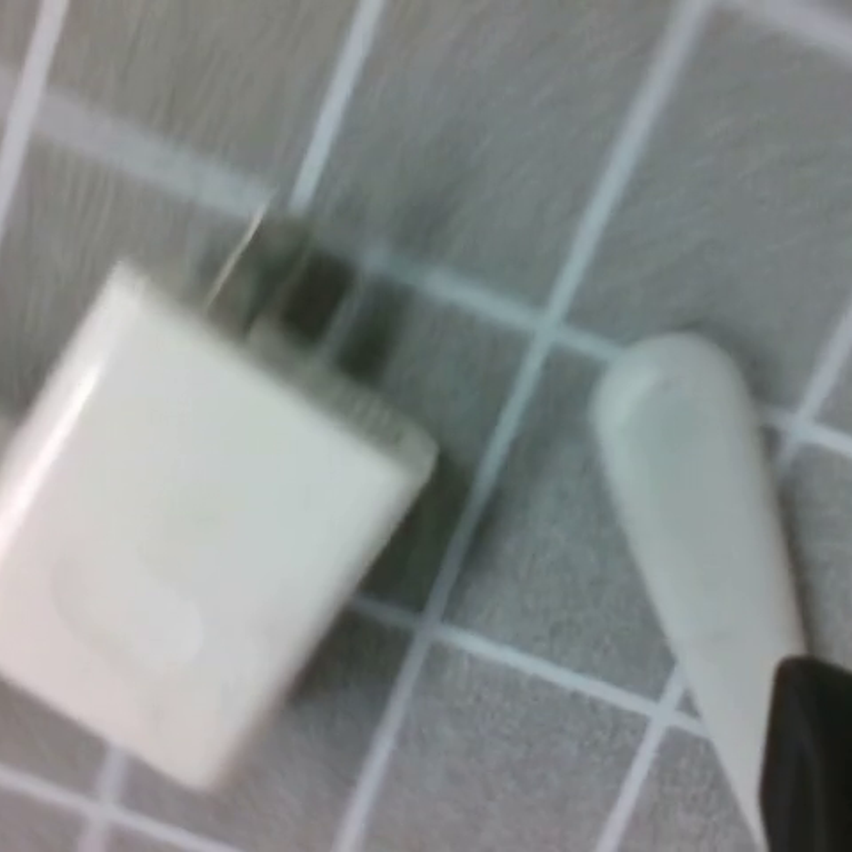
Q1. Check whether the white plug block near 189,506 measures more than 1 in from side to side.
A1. yes

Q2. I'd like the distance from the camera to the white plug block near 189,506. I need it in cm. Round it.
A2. Depth: 14 cm.

